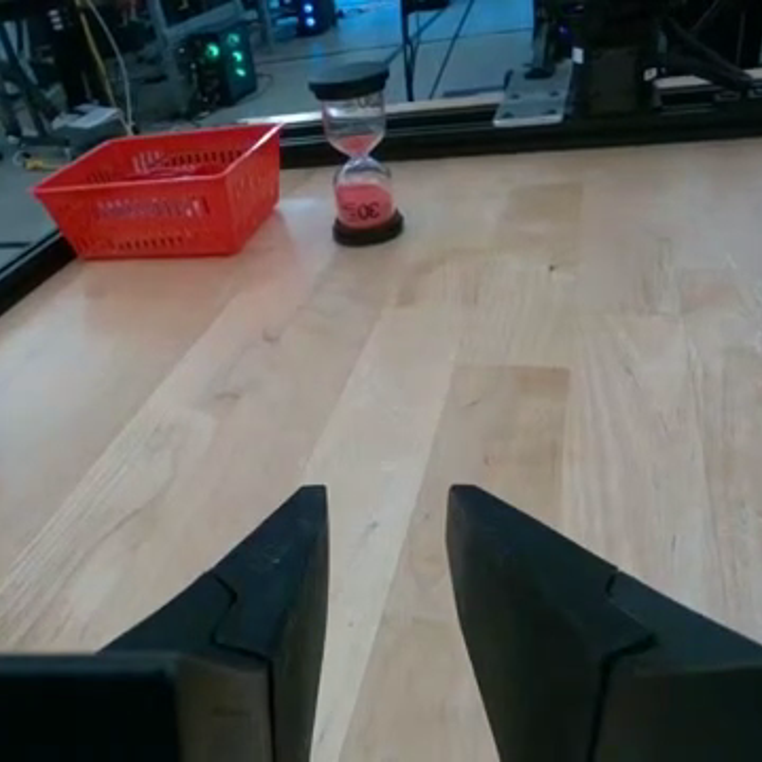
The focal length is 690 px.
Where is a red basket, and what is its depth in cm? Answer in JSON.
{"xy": [170, 193], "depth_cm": 43.4}
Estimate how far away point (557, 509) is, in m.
0.23
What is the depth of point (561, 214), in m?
0.41
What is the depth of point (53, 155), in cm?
387.9
